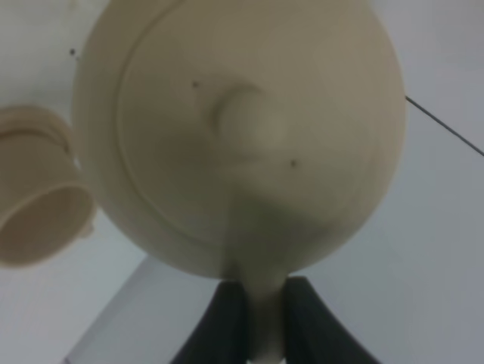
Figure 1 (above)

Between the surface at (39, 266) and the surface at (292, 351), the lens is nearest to the surface at (292, 351).
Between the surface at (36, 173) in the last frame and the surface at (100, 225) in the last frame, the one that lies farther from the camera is the surface at (100, 225) in the last frame.
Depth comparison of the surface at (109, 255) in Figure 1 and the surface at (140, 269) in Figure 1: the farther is the surface at (140, 269) in Figure 1.
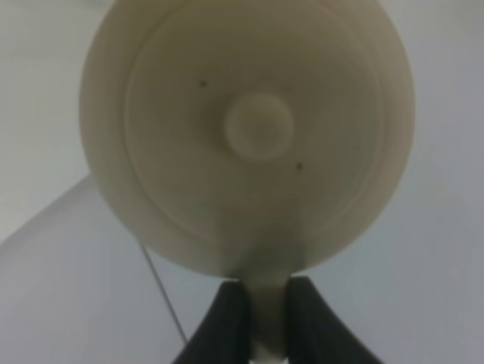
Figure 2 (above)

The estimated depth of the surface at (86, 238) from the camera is 36.2 cm.
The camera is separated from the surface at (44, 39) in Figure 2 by 20.9 cm.
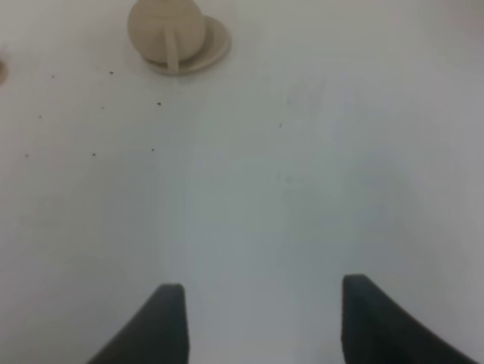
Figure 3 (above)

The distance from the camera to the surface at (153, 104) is 46.2 cm.
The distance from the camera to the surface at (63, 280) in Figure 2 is 36.9 cm.
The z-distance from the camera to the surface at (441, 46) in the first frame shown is 31.5 cm.
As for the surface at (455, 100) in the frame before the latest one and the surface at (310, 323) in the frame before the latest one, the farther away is the surface at (455, 100) in the frame before the latest one.
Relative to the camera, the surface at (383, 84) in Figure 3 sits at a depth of 46.9 cm.
